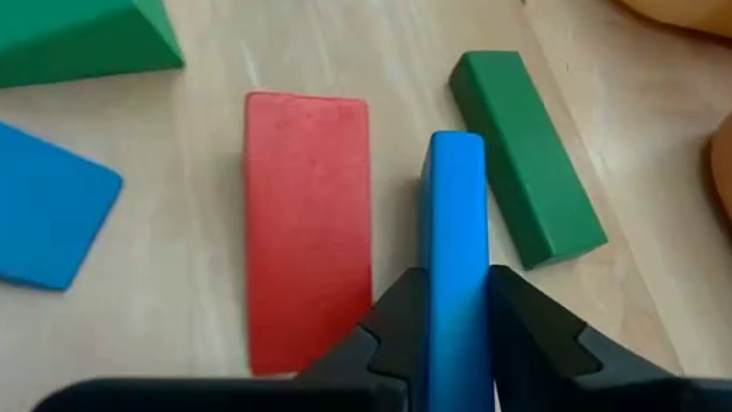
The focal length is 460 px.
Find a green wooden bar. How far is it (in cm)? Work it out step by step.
Location: (525, 154)
Endpoints: (475, 52), (568, 258)
Size in pixels = √((568 − 475)² + (258 − 52)²) = 226 px
Physical size ≈ 7.4 cm
Distance = focal length × physical size ÷ size in pixels = 460 × 7.4 ÷ 226 = 15.1 cm
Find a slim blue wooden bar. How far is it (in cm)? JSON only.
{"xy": [455, 203], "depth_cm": 11.1}
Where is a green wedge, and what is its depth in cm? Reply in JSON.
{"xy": [58, 14], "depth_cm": 10.4}
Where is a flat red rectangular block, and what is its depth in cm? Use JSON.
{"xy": [306, 231], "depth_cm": 10.3}
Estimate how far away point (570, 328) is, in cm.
7.2
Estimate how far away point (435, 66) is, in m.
0.16
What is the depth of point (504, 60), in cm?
15.7
